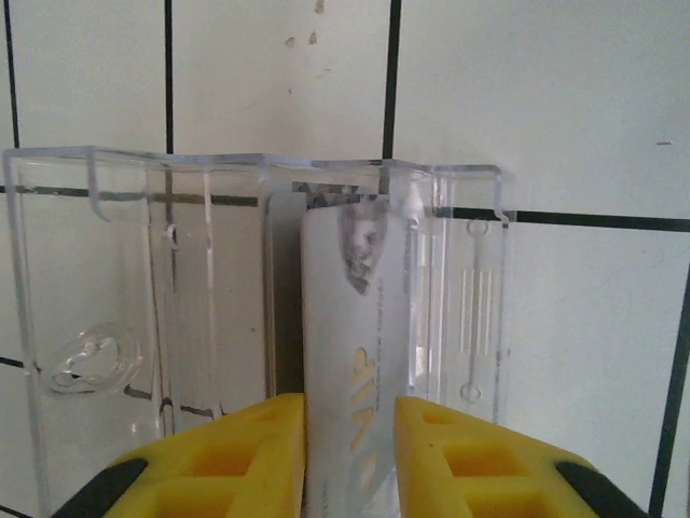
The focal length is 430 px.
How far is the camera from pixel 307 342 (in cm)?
8.7

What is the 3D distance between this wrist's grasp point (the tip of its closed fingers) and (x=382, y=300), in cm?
3.1

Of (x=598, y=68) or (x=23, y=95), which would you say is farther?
(x=23, y=95)

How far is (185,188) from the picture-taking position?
0.619 ft

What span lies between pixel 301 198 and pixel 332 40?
94 millimetres

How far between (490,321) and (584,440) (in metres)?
0.05

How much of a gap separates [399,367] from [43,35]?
9.05 inches

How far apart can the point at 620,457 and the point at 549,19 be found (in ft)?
0.48

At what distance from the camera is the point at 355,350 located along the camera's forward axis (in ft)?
0.33

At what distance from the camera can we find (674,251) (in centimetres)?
13.2

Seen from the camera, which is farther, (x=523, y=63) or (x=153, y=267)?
(x=153, y=267)

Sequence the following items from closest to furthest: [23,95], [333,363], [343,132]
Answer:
[333,363] < [343,132] < [23,95]

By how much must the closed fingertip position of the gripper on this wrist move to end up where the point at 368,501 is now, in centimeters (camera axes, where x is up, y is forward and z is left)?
(-2.7, 1.4, -0.5)

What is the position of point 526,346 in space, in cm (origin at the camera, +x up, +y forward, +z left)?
(-3.0, 15.0, -6.5)

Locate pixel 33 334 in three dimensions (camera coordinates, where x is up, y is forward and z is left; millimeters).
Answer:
(-40, 236, 173)

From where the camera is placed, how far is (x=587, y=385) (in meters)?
0.14

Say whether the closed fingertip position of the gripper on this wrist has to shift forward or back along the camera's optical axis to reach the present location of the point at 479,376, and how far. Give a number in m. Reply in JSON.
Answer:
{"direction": "forward", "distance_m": 0.062}

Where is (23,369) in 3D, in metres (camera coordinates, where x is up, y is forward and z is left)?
(-0.062, 0.243, 0.184)

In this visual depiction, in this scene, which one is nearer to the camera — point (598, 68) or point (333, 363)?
point (333, 363)

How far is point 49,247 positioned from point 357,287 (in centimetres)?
20.1

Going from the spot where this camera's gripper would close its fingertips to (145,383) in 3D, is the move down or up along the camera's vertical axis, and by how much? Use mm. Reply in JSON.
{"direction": "down", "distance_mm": 27}

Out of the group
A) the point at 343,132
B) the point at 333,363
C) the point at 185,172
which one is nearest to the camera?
the point at 333,363

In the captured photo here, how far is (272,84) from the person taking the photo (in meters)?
0.17

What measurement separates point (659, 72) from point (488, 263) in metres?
0.08

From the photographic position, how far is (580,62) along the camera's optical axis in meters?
0.13

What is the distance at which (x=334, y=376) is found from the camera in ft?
0.31

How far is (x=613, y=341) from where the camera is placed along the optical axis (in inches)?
5.52
